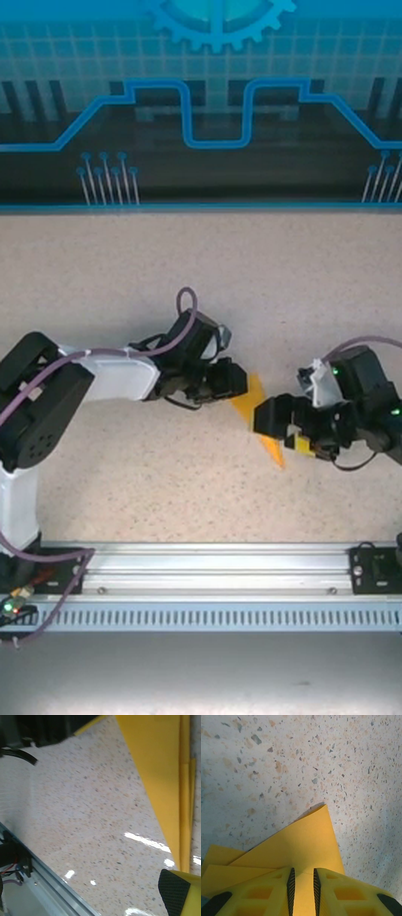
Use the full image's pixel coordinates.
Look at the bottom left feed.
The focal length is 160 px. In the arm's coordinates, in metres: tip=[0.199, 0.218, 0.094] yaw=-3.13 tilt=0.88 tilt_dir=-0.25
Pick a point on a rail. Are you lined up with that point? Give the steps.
Rail: at (48, 882)
Going straight down, the gripper lands at: (155, 837)
Offset right in the image ~ -0.218 m
Offset up in the image ~ -0.171 m
Image right, in the arm's axes = (cos(yaw), sin(yaw)) = (cos(-3.13), sin(-3.13)) = (-1.000, -0.012)
Image up, in the arm's axes = (-sin(yaw), cos(yaw)) = (0.012, -1.000)
Move = offset right * image right + offset up * image up = -0.218 * (-1.000, -0.012) + (-0.171) * (0.012, -1.000) = (0.216, 0.174) m
Target = tip + move = (0.199, 0.218) + (0.216, 0.174) = (0.415, 0.392) m
Length of the move = sqrt(0.216**2 + 0.174**2) = 0.277 m
Lined up (within 0.02 m)? 0.277 >= 0.02, so no
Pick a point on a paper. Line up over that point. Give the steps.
Paper: at (161, 777)
Going straight down, the gripper lands at: (155, 837)
Offset right in the image ~ 0.001 m
Offset up in the image ~ 0.053 m
Image right, in the arm's axes = (cos(yaw), sin(yaw)) = (cos(-3.13), sin(-3.13)) = (-1.000, -0.012)
Image up, in the arm's axes = (-sin(yaw), cos(yaw)) = (0.012, -1.000)
Move = offset right * image right + offset up * image up = 0.001 * (-1.000, -0.012) + 0.053 * (0.012, -1.000) = (0.000, -0.053) m
Target = tip + move = (0.199, 0.218) + (0.000, -0.053) = (0.199, 0.165) m
Length of the move = sqrt(0.000**2 + (-0.053)**2) = 0.053 m
Already lined up (within 0.02 m)? 0.053 >= 0.02, so no
